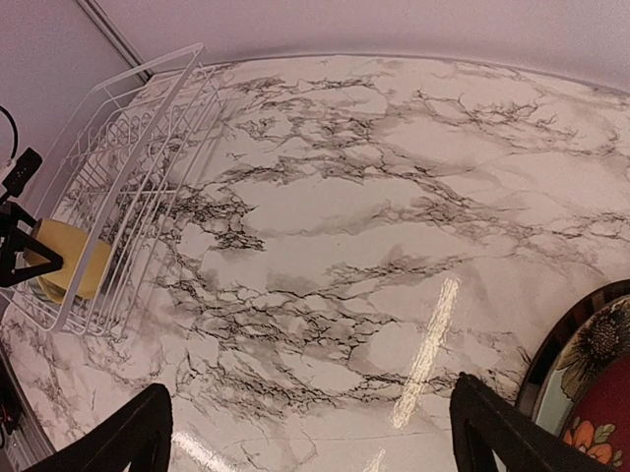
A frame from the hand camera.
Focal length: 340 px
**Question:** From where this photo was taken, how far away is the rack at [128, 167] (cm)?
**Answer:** ~32.3 cm.

